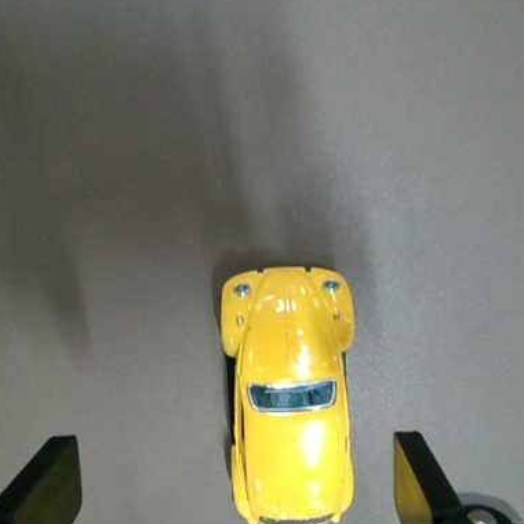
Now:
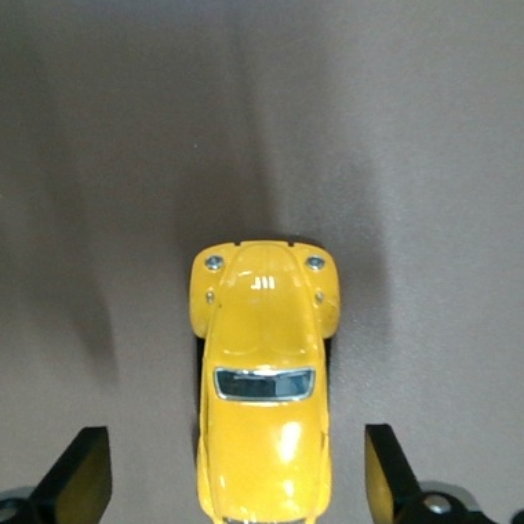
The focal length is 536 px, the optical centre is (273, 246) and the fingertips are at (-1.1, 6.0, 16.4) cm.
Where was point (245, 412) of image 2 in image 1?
[276, 422]
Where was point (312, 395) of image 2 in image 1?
[334, 404]
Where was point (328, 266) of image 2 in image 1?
[343, 288]
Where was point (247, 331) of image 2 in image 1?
[275, 350]
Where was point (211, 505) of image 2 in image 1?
[248, 506]
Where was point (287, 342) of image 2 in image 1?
[310, 358]
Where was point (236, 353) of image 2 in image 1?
[266, 370]
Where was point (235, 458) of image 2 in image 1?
[268, 463]
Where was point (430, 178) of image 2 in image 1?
[427, 203]
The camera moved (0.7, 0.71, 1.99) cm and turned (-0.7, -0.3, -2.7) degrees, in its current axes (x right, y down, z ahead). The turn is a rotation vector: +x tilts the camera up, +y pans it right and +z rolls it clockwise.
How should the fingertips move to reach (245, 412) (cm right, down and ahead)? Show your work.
In image 1: (276, 422)
Lens distortion: small
Without the rotation = (276, 422) rotated by (0.7, 0.3, 2.7) degrees = (271, 415)
Disparity in x = 271 − 245 = 26 px
Pixels from centre = 271 − 273 = -2 px
Depth = (focal length × move right − pixels from centre × move ahead) ÷ disparity = (536 × 0.7 − (-2) × 1.99) ÷ 26 = (375.2 − (-3.98)) ÷ 26 = 379.18 ÷ 26 = 14.6 cm
Right of the camera = (x − centre x) × depth ÷ focal length = (245 − 273) × 14.6 ÷ 536 = -0.8 cm
Down from the camera = (y − centre y) × depth ÷ focal length = (412 − 246) × 14.6 ÷ 536 = 4.5 cm
From the fingertips = (right, down, depth) − fingertips = (-0.8, 4.5, 14.6) − (-1.1, 6.0, 16.4) = (0.3, -1.5, -1.8) cm
Between the fingers? maybe
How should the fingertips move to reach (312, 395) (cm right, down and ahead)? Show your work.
In image 1: (334, 404)
Lens distortion: small
Without the rotation = (334, 404) rotated by (0.7, 0.3, 2.7) degrees = (329, 400)
Disparity in x = 329 − 312 = 17 px
Pixels from centre = 329 − 273 = 56 px
Depth = (focal length × move right − pixels from centre × move ahead) ÷ disparity = (536 × 0.7 − 56 × 1.99) ÷ 17 = (375.2 − 111.44) ÷ 17 = 263.76 ÷ 17 = 15.5 cm
Right of the camera = (x − centre x) × depth ÷ focal length = (312 − 273) × 15.5 ÷ 536 = 1.1 cm
Down from the camera = (y − centre y) × depth ÷ focal length = (395 − 246) × 15.5 ÷ 536 = 4.3 cm
From the fingertips = (right, down, depth) − fingertips = (1.1, 4.3, 15.5) − (-1.1, 6.0, 16.4) = (2.2, -1.7, -0.9) cm
Between the fingers? maybe
